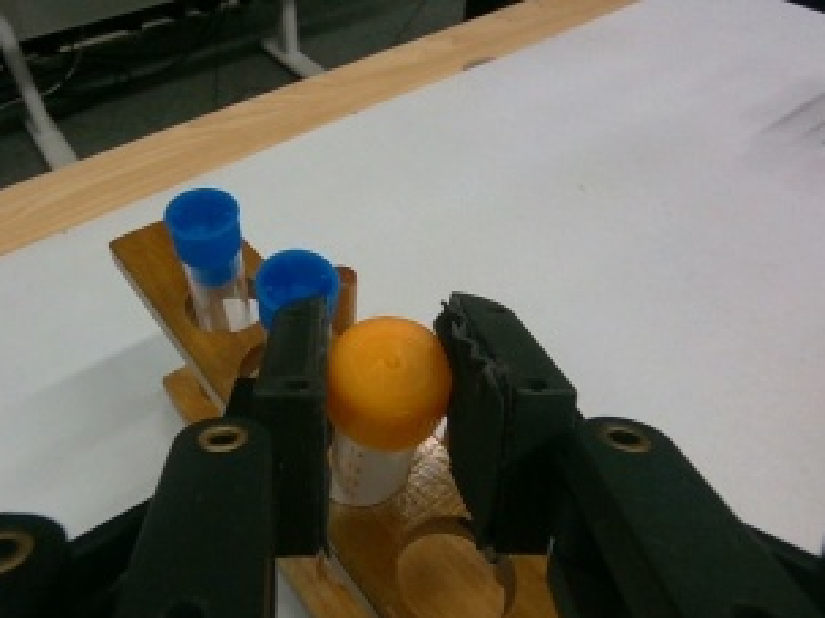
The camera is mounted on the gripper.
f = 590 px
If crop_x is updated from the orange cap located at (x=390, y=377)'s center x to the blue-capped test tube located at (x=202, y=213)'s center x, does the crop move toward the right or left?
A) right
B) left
B) left
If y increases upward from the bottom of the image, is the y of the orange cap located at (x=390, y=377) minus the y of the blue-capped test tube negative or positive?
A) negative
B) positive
A) negative
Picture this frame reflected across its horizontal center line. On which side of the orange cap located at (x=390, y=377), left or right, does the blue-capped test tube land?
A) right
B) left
B) left
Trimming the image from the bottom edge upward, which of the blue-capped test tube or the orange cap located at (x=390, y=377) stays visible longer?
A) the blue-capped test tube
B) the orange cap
A) the blue-capped test tube
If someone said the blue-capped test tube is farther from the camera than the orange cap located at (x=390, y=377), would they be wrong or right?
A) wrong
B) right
B) right
